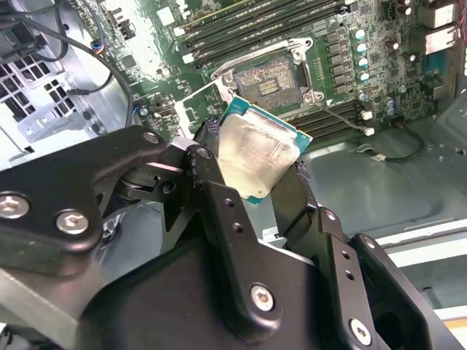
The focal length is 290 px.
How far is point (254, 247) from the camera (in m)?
0.075
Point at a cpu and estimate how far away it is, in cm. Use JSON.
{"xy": [259, 149], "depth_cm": 14.4}
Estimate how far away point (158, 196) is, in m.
0.106
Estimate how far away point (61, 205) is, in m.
0.063
